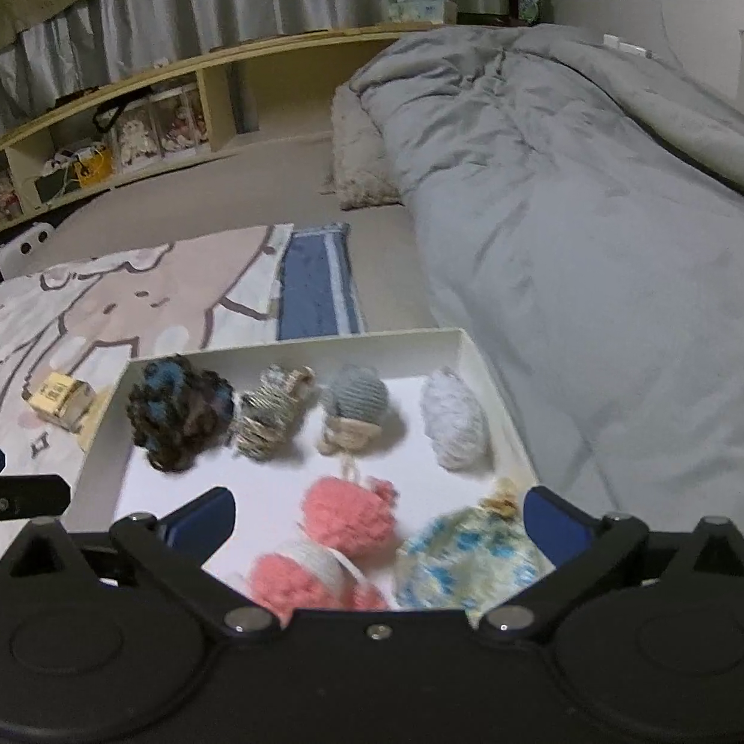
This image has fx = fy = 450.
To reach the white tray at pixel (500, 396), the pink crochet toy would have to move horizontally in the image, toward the right.
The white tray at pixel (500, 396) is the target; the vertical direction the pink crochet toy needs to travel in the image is up.
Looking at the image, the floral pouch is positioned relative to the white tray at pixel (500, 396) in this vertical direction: down.
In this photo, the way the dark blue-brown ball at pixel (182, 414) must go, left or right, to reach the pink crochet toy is right.
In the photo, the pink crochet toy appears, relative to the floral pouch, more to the left.
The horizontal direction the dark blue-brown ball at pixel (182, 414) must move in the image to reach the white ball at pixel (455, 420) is right.
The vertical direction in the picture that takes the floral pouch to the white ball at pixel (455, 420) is up.
